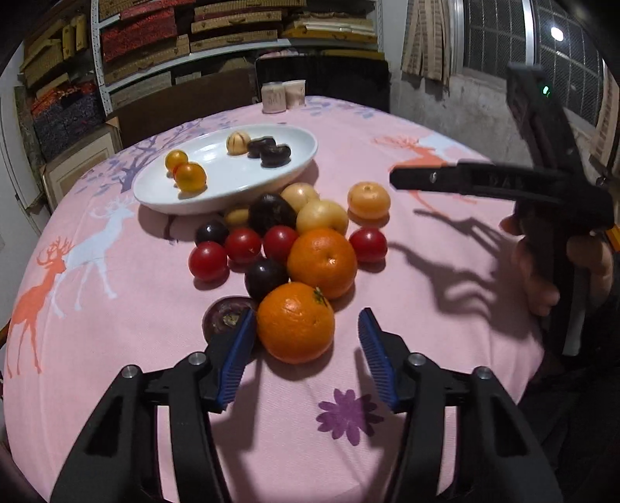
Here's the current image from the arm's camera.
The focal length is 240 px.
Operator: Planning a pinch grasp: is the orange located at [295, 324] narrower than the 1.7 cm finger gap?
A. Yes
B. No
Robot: B
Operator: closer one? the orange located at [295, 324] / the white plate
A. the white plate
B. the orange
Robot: B
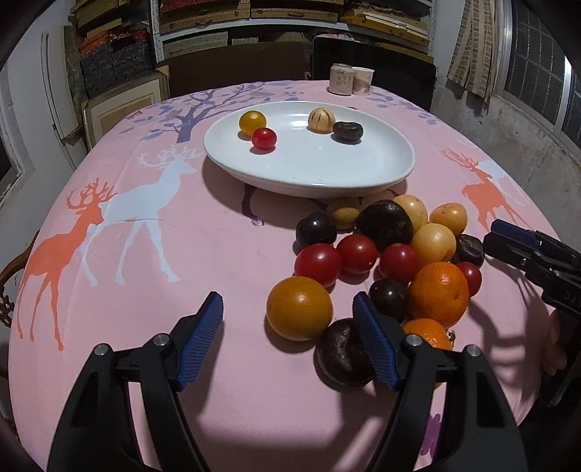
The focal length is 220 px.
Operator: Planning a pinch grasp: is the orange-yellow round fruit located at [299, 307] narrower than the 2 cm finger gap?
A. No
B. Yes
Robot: A
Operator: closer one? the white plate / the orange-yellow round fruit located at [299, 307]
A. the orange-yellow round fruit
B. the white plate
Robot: A
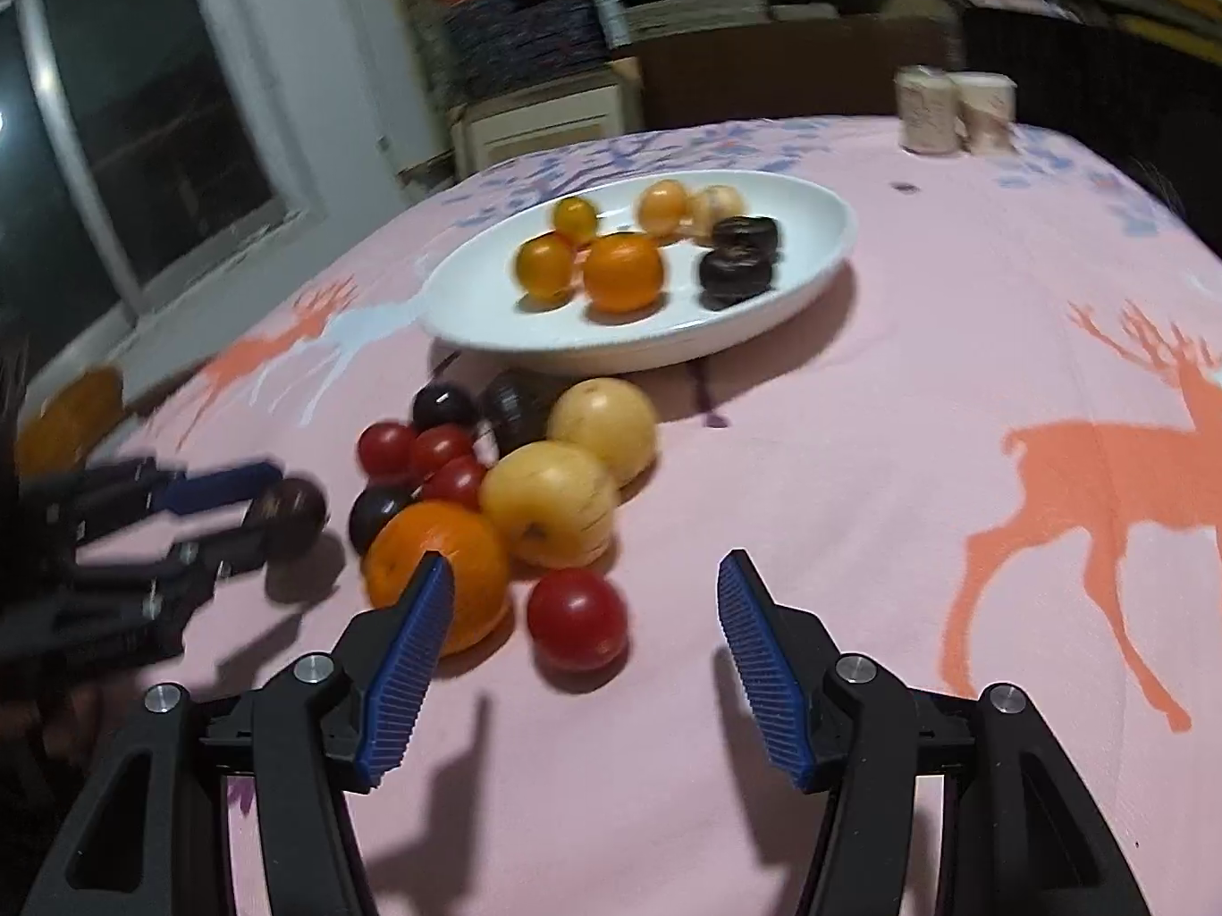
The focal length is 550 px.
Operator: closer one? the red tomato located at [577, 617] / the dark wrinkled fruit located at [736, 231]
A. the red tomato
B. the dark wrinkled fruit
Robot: A
